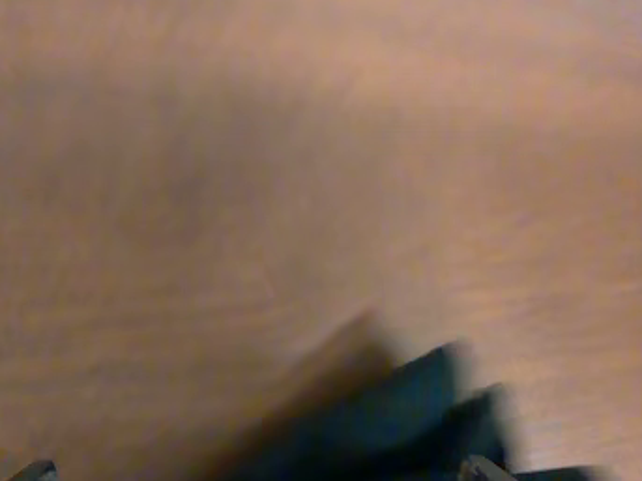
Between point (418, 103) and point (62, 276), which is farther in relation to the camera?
point (418, 103)

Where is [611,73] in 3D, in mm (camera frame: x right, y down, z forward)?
(170, -98, 380)

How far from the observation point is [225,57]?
0.787 feet

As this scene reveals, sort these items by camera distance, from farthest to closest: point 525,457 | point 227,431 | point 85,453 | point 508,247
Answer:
1. point 508,247
2. point 525,457
3. point 227,431
4. point 85,453

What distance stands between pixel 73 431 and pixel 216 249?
3.12 inches

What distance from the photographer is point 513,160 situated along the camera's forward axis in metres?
0.319

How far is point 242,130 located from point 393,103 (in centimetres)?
8.0

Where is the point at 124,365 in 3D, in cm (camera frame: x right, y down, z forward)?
(-6.6, 4.2, 19.5)

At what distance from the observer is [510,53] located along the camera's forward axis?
0.333 m

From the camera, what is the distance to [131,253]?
0.204 m

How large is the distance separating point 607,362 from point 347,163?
0.598 ft

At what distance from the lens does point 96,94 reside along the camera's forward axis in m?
0.209

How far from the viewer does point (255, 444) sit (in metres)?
0.215

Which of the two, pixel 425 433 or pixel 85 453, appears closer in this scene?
pixel 85 453

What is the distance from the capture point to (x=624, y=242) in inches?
14.04

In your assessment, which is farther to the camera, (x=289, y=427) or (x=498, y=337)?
(x=498, y=337)

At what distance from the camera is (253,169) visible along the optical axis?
0.777 ft

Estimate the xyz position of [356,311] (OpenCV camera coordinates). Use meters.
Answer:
(0.014, 0.029, 0.250)

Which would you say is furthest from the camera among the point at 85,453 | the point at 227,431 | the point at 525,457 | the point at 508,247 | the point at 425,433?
the point at 508,247

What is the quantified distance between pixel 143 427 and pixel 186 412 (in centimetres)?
1.6

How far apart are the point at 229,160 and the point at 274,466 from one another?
0.114 metres

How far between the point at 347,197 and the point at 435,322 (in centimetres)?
6.8

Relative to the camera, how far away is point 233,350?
0.217 m
